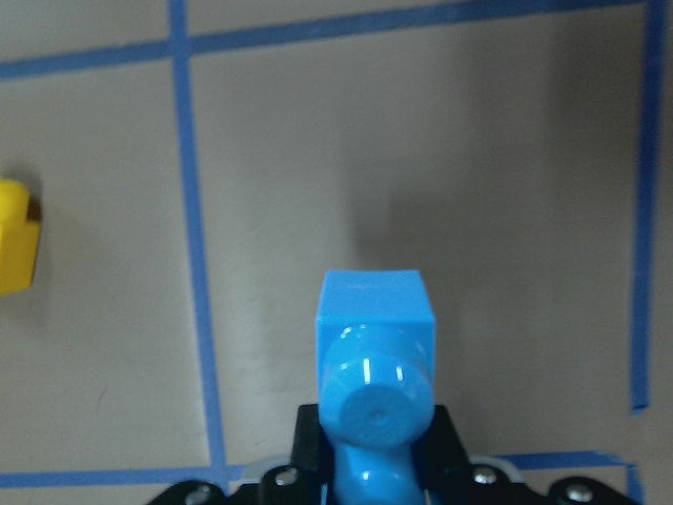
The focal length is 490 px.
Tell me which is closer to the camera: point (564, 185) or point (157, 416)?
point (564, 185)

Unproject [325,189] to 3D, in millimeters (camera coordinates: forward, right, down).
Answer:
(279, -8, -37)

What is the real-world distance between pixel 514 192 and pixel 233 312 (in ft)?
0.58

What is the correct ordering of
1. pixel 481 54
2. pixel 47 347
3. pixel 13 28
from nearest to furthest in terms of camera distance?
pixel 481 54 → pixel 13 28 → pixel 47 347

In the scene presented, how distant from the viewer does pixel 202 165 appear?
284mm

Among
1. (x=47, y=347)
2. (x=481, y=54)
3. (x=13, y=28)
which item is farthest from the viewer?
(x=47, y=347)

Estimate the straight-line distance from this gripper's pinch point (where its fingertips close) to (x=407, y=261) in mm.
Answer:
133

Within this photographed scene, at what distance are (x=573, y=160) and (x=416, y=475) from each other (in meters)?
0.21

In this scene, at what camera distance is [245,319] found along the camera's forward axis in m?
0.29

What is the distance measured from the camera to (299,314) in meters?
0.29

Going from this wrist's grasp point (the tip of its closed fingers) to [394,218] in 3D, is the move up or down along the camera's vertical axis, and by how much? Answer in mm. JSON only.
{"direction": "up", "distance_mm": 78}

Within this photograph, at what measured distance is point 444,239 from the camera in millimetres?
275

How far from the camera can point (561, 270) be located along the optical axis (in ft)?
0.89

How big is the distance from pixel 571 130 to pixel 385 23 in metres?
0.12

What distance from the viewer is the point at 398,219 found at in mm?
277

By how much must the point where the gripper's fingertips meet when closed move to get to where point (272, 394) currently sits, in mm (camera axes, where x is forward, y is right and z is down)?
(139, -53, 28)

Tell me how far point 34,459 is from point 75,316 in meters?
0.10

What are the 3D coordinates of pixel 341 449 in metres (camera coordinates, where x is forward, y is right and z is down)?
(0.126, 0.001, 0.050)

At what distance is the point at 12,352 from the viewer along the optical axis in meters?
0.31

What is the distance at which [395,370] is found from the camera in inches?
4.73

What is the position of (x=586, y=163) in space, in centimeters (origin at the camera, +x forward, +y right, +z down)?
(26.3, 13.3, -4.9)

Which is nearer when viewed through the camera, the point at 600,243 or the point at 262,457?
the point at 600,243

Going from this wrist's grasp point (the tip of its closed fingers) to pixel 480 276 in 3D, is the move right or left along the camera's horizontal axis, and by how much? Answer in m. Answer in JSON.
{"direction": "right", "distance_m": 0.067}

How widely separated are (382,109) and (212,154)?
0.10m

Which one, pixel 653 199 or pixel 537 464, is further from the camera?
pixel 537 464

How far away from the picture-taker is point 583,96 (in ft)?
0.85

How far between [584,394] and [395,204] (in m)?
0.15
